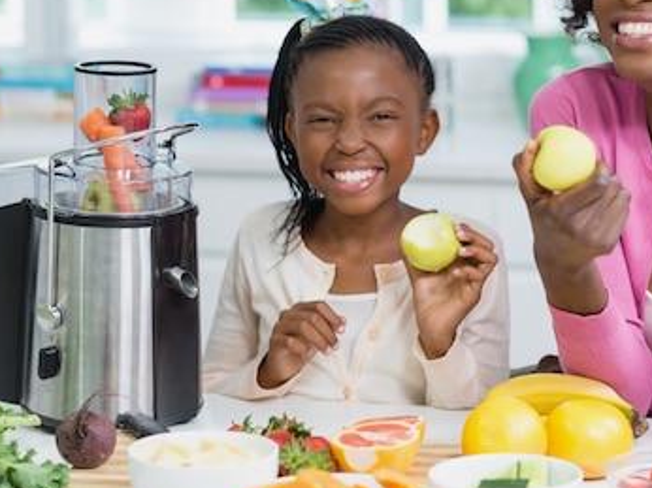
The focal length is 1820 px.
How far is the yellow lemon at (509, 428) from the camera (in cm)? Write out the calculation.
Opposite edges: (461, 433), (547, 433)
Real size: about 8.2 cm
Size in the image = 547 - 461 = 86 px
Distance = focal length * real size / size in the image = 1820 * 8.2 / 86 = 173.5 cm
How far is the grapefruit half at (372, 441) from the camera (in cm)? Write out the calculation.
Opposite edges: (329, 441), (423, 441)
Real size: about 8.8 cm
Size in the image = 423 - 329 = 94 px
Distance = focal length * real size / size in the image = 1820 * 8.8 / 94 = 170.4 cm
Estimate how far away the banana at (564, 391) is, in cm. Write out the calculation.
Opposite edges: (489, 391), (647, 427)
Real size: about 16.8 cm
Size in the image = sqrt((647 - 489)^2 + (427 - 391)^2) = 162 px
Distance = focal length * real size / size in the image = 1820 * 16.8 / 162 = 188.7 cm
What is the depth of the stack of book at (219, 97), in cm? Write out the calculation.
Opposite edges: (179, 112), (266, 114)
Real size: about 17.6 cm
Size in the image = sqrt((266 - 179)^2 + (114 - 112)^2) = 87 px
Distance = focal length * real size / size in the image = 1820 * 17.6 / 87 = 368.2 cm
